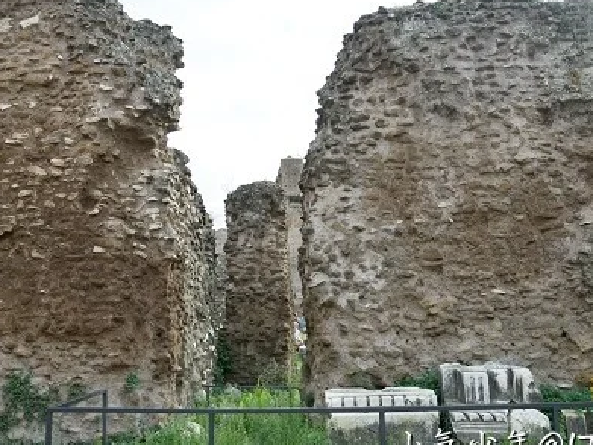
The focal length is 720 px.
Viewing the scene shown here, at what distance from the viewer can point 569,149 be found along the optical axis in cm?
765

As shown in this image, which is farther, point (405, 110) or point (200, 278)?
point (200, 278)

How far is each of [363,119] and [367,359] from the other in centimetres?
257

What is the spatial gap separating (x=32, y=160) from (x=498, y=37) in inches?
209

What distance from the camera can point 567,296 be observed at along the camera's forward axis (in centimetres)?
733

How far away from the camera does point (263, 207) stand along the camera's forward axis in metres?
13.1

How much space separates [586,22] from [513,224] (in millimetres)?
2386

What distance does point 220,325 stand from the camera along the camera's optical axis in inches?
480

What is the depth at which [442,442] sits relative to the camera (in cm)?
571

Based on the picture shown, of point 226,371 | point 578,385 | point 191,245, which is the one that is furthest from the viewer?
point 226,371

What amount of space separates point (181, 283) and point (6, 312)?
1.90 meters

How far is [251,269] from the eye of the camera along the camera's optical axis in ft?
42.0

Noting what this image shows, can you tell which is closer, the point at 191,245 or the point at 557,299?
the point at 557,299

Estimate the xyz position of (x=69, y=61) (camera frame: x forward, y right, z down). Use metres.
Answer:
(7.96, -2.58, -1.82)

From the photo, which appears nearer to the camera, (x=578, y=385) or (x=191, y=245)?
(x=578, y=385)

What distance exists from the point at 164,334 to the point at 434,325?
2785 mm

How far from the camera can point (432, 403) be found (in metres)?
6.49

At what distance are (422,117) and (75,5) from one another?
419 centimetres

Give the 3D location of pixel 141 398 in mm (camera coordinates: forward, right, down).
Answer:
(7395, -1597, 1814)

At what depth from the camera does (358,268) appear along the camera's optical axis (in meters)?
7.53

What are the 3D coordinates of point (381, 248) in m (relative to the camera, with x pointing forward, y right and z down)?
(7.57, 0.88, 0.27)

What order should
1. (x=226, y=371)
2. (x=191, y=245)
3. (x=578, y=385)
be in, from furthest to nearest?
(x=226, y=371)
(x=191, y=245)
(x=578, y=385)

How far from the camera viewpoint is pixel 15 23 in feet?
26.7
